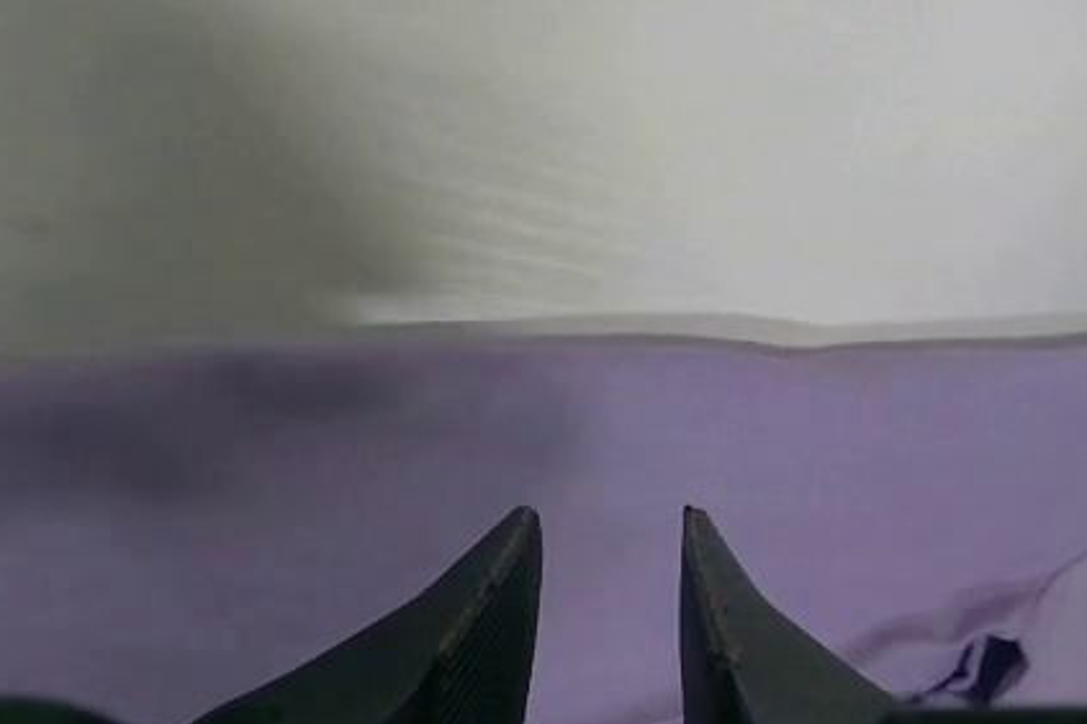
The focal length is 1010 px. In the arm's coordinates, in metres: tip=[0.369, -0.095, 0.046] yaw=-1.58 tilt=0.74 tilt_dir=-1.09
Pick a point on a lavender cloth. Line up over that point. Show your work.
Lavender cloth: at (134, 537)
Spot straight below the gripper: (472, 416)
Error right in the picture: about -0.056 m
Error up in the picture: about 0.000 m
Picture right, in the arm's axes = (cos(yaw), sin(yaw)) = (cos(-1.58), sin(-1.58)) = (-0.009, -1.000)
Picture up, in the arm's axes = (-sin(yaw), cos(yaw)) = (1.000, -0.009)
Move = error right * picture right + error up * picture up = -0.056 * (-0.009, -1.000) + 0.000 * (1.000, -0.009) = (0.001, 0.056) m
New position = tip + move = (0.369, -0.095) + (0.001, 0.056) = (0.370, -0.039) m
Length of the move = sqrt(0.001^2 + 0.056^2) = 0.056 m
Already lined up (within 0.02 m)? 0.056 >= 0.02, so no
